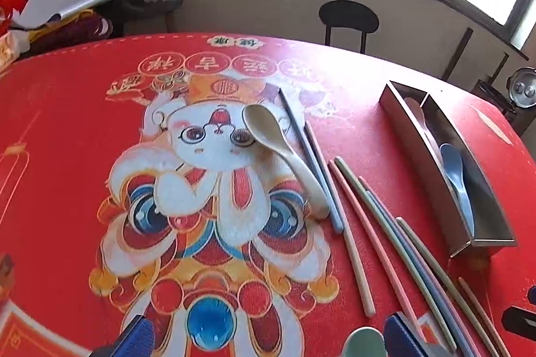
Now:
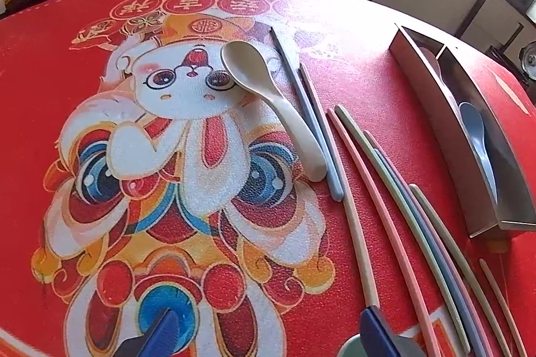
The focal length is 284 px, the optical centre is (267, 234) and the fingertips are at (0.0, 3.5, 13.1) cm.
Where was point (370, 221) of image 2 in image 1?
[365, 247]
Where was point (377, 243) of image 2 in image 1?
[371, 264]
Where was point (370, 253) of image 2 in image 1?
[366, 272]
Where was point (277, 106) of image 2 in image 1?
[290, 160]
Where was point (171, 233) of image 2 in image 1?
[212, 258]
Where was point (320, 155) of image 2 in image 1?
[324, 198]
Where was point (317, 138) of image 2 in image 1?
[321, 185]
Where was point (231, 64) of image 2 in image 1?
[250, 125]
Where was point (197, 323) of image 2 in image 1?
[235, 325]
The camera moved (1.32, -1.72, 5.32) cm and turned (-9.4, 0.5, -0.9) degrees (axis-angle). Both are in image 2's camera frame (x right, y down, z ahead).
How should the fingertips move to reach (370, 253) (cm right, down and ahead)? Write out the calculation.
In image 1: (366, 272)
Lens distortion: small
With the camera's turn undone = (366, 272) rotated by (9.4, -0.5, 0.9) degrees = (362, 227)
Shift in y = 227 - 253 = -26 px
Pixels from centre = 227 - 234 = -7 px
Depth = (focal length * move down - pixels from centre * move ahead) / shift = (284 * (-1.72) - (-7) * 5.32) / (-26) = (-488.48 - (-37.24)) / (-26) = -451.24 / (-26) = 17.4 cm
Right of the camera ~ 6.6 cm
Down from the camera ~ 1.2 cm
From the fingertips = (right, down, depth) - fingertips = (6.6, 1.2, 17.4) - (0.0, 3.5, 13.1) = (6.6, -2.3, 4.3) cm
Would the fingertips close on that exact spot? no
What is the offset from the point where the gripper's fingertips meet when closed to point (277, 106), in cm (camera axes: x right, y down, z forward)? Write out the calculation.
In image 1: (290, 160)
Lens distortion: small
With the camera's turn undone = (290, 160) rotated by (9.4, -0.5, 0.9) degrees = (290, 108)
Shift in x = 290 - 277 = 13 px
Pixels from centre = 290 - 267 = 23 px
Depth = (focal length * move right - pixels from centre * move ahead) / shift = (284 * 1.32 - 23 * 5.32) / 13 = (374.88 - 122.36) / 13 = 252.52 / 13 = 19.4 cm
Right of the camera ~ 0.8 cm
Down from the camera ~ -9.5 cm
From the fingertips = (right, down, depth) - fingertips = (0.8, -9.5, 19.4) - (0.0, 3.5, 13.1) = (0.8, -13.0, 6.3) cm
Would the fingertips close on that exact spot? no
